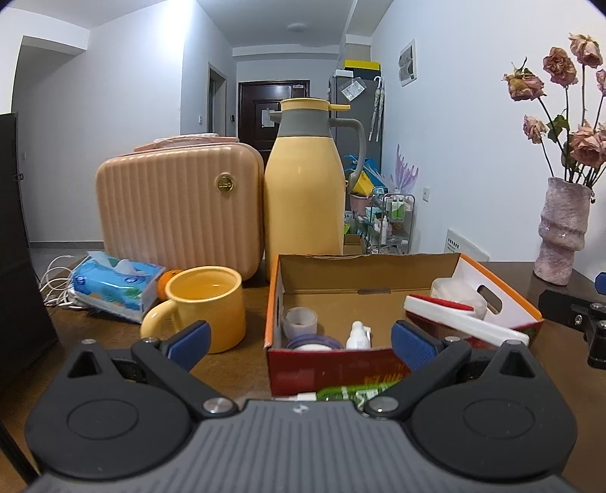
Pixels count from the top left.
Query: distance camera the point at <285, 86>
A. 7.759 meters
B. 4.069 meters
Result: B. 4.069 meters
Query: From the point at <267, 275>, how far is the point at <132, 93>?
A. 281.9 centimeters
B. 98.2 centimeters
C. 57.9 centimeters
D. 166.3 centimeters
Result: A. 281.9 centimeters
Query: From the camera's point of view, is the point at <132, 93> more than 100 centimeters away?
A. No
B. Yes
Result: B. Yes
